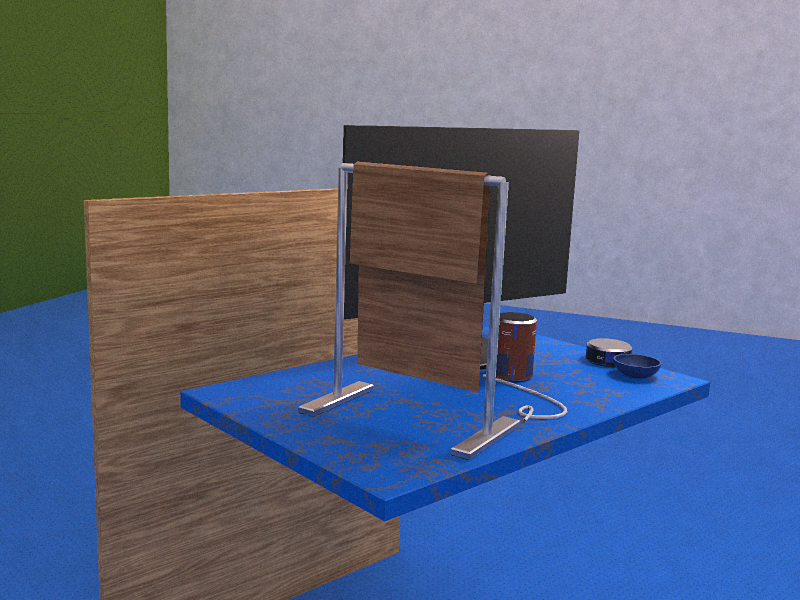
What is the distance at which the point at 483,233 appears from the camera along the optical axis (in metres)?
1.218

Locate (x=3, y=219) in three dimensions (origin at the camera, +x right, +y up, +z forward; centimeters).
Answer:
(-204.8, 41.6, 452.7)

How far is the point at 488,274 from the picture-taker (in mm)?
1664

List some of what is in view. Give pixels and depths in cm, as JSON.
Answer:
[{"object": "bowl", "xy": [637, 365], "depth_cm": 162.5}]

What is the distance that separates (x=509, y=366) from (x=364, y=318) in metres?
0.307

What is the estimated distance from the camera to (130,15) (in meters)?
5.291

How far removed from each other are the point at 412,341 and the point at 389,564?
1.124m

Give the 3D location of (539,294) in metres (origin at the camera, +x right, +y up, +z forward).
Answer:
(0.278, 0.011, 1.749)

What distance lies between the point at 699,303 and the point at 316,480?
4.080 metres

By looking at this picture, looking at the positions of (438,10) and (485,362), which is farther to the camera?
(438,10)

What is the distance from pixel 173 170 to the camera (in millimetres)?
5827

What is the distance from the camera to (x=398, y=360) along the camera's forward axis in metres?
1.335

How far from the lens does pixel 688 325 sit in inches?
192.08

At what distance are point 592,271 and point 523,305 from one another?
45.4cm

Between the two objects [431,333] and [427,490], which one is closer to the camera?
[427,490]

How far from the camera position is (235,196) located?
1.771 metres

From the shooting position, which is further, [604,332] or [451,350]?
[604,332]

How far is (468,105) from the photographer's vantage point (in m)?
5.063
